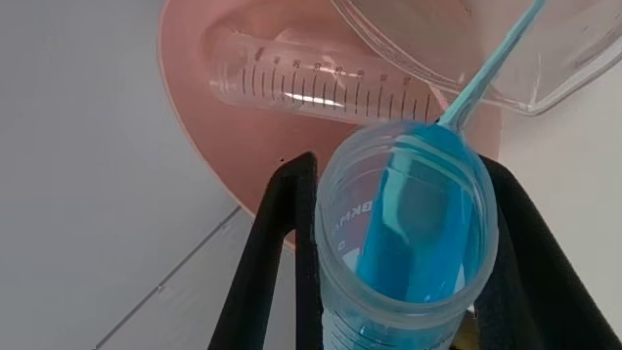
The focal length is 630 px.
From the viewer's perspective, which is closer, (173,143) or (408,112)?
(408,112)

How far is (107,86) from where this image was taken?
341 mm

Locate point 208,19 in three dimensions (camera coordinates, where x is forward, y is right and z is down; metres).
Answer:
(0.273, -0.043, -0.066)

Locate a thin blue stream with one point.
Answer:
(531, 15)

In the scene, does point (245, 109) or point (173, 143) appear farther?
point (173, 143)

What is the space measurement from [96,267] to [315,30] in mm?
201

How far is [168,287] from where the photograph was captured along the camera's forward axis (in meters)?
0.448

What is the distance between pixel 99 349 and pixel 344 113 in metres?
0.248

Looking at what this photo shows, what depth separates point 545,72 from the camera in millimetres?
137

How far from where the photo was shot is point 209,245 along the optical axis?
47.2cm

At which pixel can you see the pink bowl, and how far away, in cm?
(210,133), 30.5 cm

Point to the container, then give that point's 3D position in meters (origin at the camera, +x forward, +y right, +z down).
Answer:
(599, 43), at (0.122, 0.057, -0.026)

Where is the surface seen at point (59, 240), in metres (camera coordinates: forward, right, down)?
(0.350, -0.137, 0.036)

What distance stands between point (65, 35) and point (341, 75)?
140 mm

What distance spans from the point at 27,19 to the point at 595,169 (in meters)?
0.260

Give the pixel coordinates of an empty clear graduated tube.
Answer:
[326, 83]

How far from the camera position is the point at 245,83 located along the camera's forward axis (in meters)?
0.278

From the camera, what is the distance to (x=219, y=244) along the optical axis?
48.4 centimetres

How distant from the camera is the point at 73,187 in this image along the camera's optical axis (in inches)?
13.60

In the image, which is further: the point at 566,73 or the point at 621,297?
the point at 621,297

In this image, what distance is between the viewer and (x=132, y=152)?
373 mm
